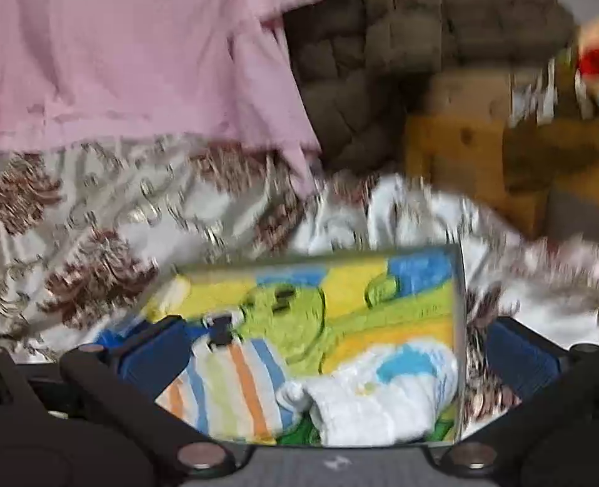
The point at column 222, row 50 — depth? Reply in plain English.
Answer: Around 979 millimetres.
Could you estimate how far the point at column 355, row 143 is from the camera? Reply in plain English.
Answer: 775 millimetres or so.
What is the distance between the camera and the point at column 127, row 199? Reply in plain English.
Answer: I'd estimate 649 millimetres.
How far back from the lens is the point at column 407, row 410? Reply in plain English.
Answer: It's about 262 millimetres away.
